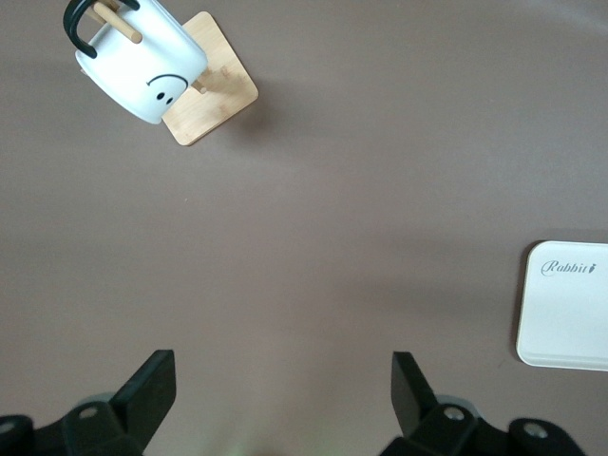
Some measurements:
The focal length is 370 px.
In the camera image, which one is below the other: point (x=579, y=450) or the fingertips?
Point (x=579, y=450) appears below the fingertips in the camera image.
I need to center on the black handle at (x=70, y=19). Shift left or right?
Confirmed: left.
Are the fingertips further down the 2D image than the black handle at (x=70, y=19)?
Yes.
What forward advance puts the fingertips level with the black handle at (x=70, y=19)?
15 cm or so.
